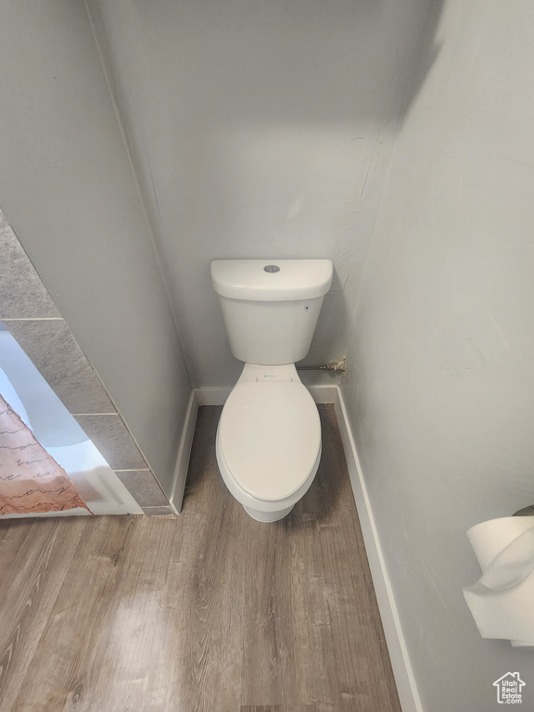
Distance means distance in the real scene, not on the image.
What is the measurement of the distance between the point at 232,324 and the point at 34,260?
2.05 ft

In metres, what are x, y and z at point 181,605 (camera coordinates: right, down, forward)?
(-0.27, 0.78, 1.00)

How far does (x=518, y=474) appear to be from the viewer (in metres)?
0.47

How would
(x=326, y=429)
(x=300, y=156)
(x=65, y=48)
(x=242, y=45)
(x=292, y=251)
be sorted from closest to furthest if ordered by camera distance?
1. (x=65, y=48)
2. (x=242, y=45)
3. (x=300, y=156)
4. (x=292, y=251)
5. (x=326, y=429)

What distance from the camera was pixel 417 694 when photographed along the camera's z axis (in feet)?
2.57

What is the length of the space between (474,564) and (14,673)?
1.24 meters

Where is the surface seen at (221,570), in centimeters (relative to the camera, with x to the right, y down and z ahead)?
(-15, 71, 107)

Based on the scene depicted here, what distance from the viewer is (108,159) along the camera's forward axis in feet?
2.44

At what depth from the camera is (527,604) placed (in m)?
0.38

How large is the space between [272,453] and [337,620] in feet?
1.84

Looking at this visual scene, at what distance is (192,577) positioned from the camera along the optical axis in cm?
105

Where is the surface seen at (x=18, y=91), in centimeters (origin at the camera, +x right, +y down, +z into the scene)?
(-37, -39, 48)

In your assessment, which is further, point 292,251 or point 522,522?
point 292,251

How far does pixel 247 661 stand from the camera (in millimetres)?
911

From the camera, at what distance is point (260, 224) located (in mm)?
980

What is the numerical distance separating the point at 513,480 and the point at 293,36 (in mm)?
957

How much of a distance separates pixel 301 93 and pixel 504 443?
33.6 inches

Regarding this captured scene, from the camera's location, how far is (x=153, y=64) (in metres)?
0.72

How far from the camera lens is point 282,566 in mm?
1070

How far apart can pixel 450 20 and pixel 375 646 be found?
151 cm

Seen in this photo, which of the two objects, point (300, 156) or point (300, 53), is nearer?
point (300, 53)

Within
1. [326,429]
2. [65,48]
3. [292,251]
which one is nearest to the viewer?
[65,48]
